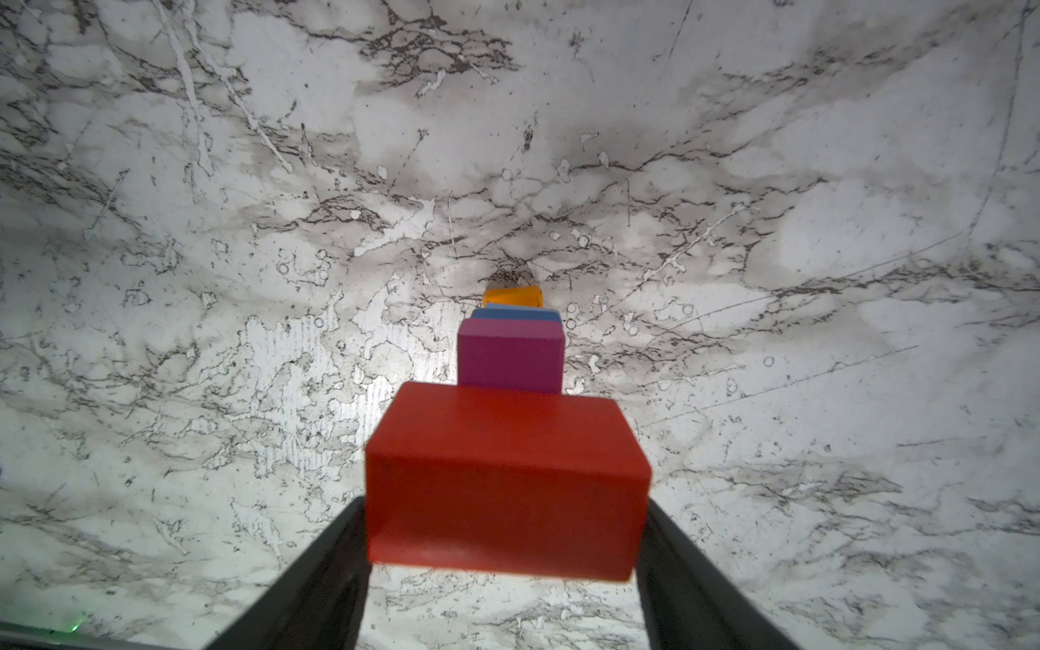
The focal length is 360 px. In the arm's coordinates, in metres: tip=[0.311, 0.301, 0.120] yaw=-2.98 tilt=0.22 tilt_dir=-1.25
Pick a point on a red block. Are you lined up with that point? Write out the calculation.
Red block: at (507, 479)
Going straight down, the gripper lands at: (501, 519)
Gap right in the picture ≈ 0.002 m
Gap up in the picture ≈ 0.023 m
Picture right, in the arm's axes = (cos(yaw), sin(yaw)) = (cos(-2.98), sin(-2.98)) = (-0.987, -0.161)
Picture up, in the arm's axes = (-sin(yaw), cos(yaw)) = (0.161, -0.987)
Move = gap right · picture right + gap up · picture up = 0.002 · (-0.987, -0.161) + 0.023 · (0.161, -0.987) = (0.002, -0.023) m
New position = tip + move = (0.311, 0.301) + (0.002, -0.023) = (0.313, 0.278) m
Length of the move = √(0.002² + (-0.023)²) = 0.023 m
Lined up (within 0.02 m)? 0.023 ≥ 0.02, so no
